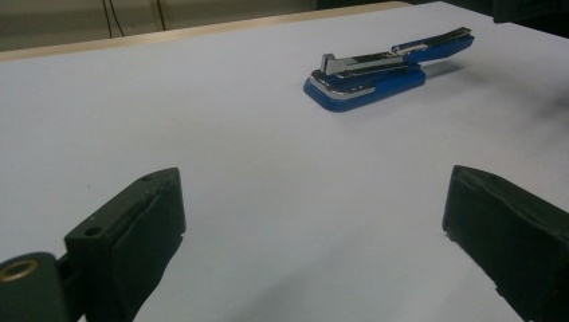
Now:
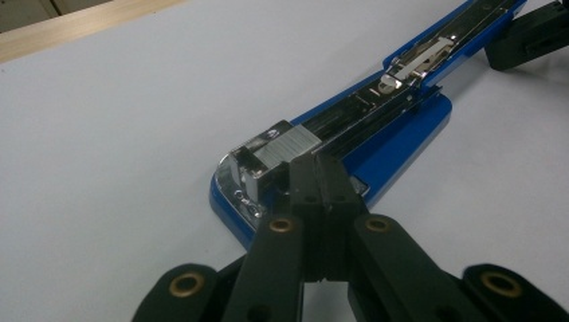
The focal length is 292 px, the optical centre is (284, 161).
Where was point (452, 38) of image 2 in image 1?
[428, 45]
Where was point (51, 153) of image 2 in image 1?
[231, 66]
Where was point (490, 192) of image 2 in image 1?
[434, 107]
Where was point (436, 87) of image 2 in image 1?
[417, 64]
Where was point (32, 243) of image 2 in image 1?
[231, 88]
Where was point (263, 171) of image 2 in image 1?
[335, 63]
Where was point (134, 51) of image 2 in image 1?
[264, 38]
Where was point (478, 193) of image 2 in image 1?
[428, 107]
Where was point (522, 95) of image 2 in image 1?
[468, 83]
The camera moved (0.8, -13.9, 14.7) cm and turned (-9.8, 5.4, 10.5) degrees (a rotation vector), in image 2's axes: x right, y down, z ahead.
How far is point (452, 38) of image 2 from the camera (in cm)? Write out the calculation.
Match in image 1: (428, 45)
Lens distortion: small
With the camera's turn undone = (428, 45) rotated by (9.8, -5.4, -10.5) degrees = (378, -36)
Disparity in x = 378 - 452 = -74 px
Pixels from centre = 378 - 284 = 94 px
Depth = (focal length * move right - pixels from centre * move ahead) / disparity = (292 * 0.8 - 94 * 14.7) / (-74) = (233.6 - 1381.8) / (-74) = -1148.2 / (-74) = 15.5 cm
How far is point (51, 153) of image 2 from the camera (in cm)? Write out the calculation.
Match in image 1: (231, 66)
Lens distortion: small
With the camera's turn undone = (231, 66) rotated by (9.8, -5.4, -10.5) degrees = (174, 19)
Disparity in y = 19 - 153 = -134 px
Pixels from centre = 19 - 161 = -142 px
Depth = (focal length * move down - pixels from centre * move ahead) / disparity = (292 * (-13.9) - (-142) * 14.7) / (-134) = (-4058.8 - (-2087.4)) / (-134) = -1971.4 / (-134) = 14.7 cm
